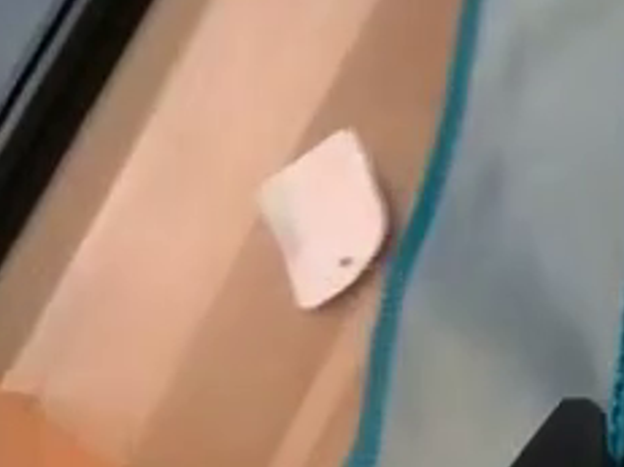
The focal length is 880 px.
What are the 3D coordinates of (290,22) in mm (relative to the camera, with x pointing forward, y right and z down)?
(295, -5, -67)

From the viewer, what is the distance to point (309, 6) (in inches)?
11.53

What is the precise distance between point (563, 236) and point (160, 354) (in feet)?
0.420

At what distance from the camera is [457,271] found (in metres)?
0.223

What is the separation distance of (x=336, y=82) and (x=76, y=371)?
12.0 cm

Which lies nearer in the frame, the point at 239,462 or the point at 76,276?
the point at 239,462

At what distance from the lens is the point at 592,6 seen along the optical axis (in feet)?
0.746

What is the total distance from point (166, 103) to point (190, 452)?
0.121 m

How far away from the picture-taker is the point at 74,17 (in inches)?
13.09

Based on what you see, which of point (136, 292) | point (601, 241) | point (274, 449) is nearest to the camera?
point (601, 241)

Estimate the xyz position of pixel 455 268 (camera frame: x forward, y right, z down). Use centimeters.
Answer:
(22.3, 3.7, 0.9)

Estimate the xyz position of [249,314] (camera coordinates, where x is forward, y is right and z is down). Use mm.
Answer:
(259, -16, 23)

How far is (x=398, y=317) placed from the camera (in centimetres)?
22.8

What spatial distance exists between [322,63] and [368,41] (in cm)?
1.6

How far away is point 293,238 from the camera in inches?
10.21

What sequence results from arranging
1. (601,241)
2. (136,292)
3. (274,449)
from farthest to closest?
(136,292) → (274,449) → (601,241)

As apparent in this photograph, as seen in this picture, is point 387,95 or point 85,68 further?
point 85,68

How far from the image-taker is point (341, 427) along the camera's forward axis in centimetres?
22.6

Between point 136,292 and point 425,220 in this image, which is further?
point 136,292

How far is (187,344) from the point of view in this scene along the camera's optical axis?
26.9 centimetres

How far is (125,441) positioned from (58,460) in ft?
0.059

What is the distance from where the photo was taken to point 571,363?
0.195 metres

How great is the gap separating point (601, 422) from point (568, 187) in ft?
0.420
